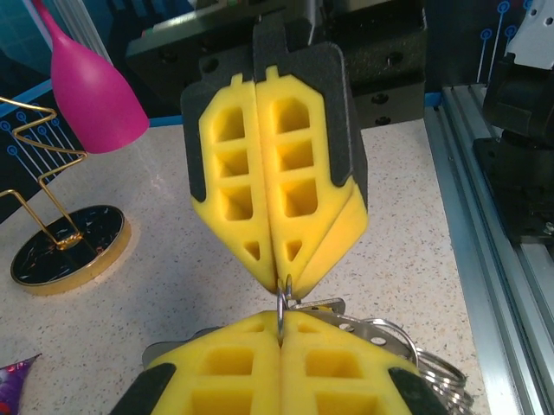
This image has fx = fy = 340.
Question: would 30 cm of forward travel leave the gripper short of the purple snack packet located at (16, 371)
Answer: no

Question: Determine the left-right offset of the purple snack packet located at (16, 371) from the fingertips. Round it. Reply in plain English.
Answer: Approximately 25 cm left.

Question: I want to point straight at the purple snack packet located at (16, 371). In my camera view, up or down? Reply in plain English.
Answer: Needs to go down.

